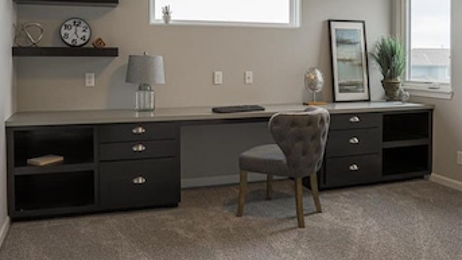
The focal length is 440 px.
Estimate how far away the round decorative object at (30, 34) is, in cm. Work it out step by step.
Endpoints: (14, 34), (44, 34)
True size ≈ 25.4 cm
Apparent size = 44 - 14 = 30 px
Distance = focal length * true size / apparent size = 440 * 25.4 / 30 = 372.5 cm
